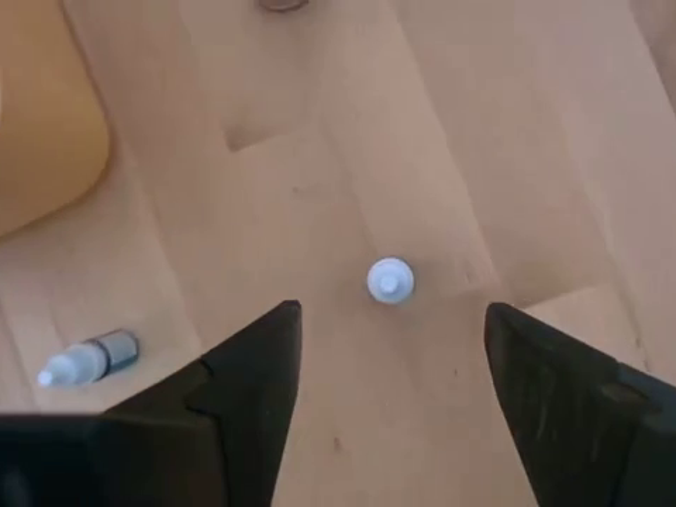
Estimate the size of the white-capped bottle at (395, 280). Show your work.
True size ≈ 1.9 cm
Edge pixels: (366, 280), (414, 280)
Apparent size = 414 − 366 = 48 px
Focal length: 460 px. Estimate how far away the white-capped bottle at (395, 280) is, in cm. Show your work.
Distance = focal length × true size ÷ apparent size = 460 × 1.9 ÷ 48 = 18.2 cm
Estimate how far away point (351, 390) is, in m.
0.21
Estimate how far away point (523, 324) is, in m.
0.09
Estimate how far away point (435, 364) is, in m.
0.20
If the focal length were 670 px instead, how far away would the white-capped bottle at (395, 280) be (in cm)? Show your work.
Distance = focal length × true size ÷ apparent size = 670 × 1.9 ÷ 48 = 26.5 cm
